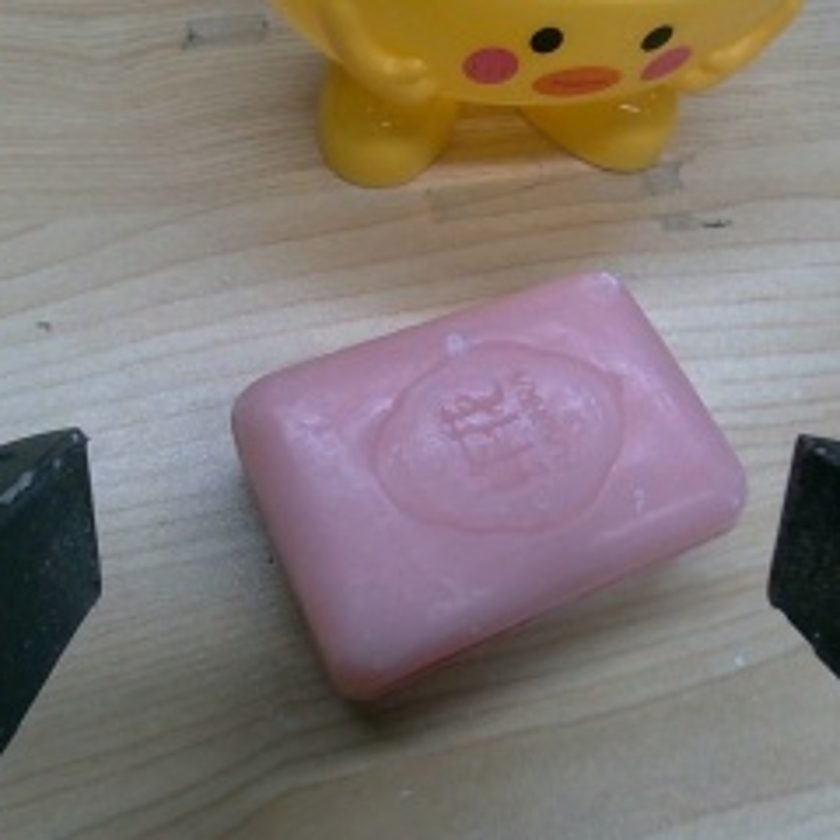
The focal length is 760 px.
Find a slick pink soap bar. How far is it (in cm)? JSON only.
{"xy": [488, 460], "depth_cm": 11.9}
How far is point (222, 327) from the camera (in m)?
0.158
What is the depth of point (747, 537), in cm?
15.0
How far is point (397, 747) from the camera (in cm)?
12.8
